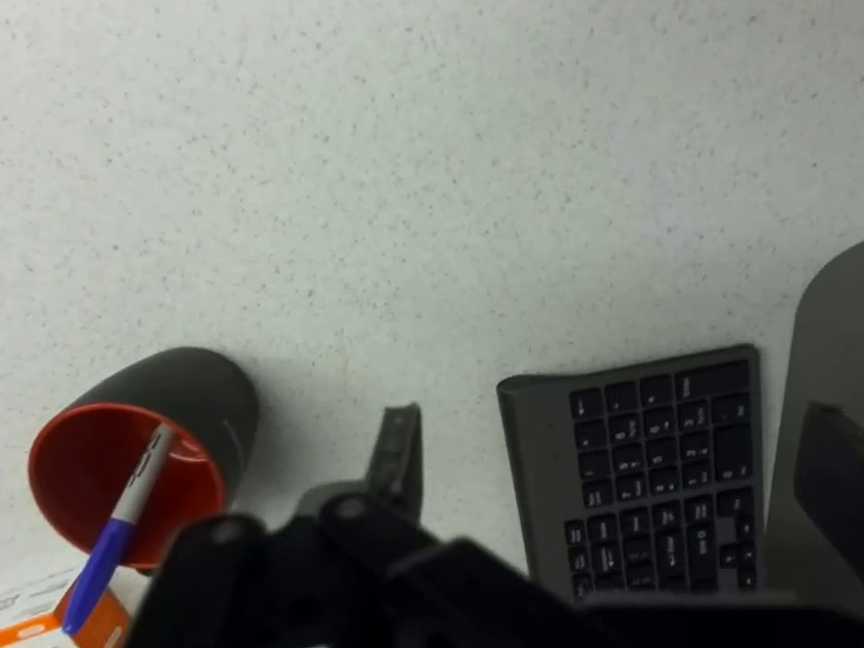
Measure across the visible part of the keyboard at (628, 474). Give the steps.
True span ≈ 13.7 cm
Edge pixels: (514, 481), (760, 467)
Span in pixels = √((760 − 514)² + (481 − 467)²) = 246 px
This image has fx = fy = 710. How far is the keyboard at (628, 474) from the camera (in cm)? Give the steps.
Distance from the camera = focal length × true span / span in pixels = 710 × 13.7 / 246 = 39.5 cm
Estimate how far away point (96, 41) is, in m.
0.333
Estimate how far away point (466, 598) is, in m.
0.088
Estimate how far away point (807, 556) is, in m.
0.425
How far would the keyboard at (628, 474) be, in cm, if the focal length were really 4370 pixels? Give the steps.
Distance from the camera = focal length × true span / span in pixels = 4370 × 13.7 / 246 = 243.4 cm
